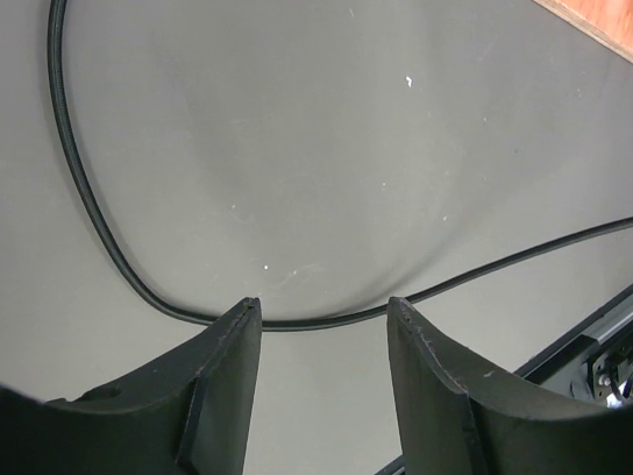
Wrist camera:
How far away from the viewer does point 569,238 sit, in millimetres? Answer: ~421 millimetres
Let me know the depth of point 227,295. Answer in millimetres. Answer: ~283 millimetres
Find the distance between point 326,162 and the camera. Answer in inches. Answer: ~11.4 inches
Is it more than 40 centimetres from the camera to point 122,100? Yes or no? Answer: no
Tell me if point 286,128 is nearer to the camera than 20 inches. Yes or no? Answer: yes
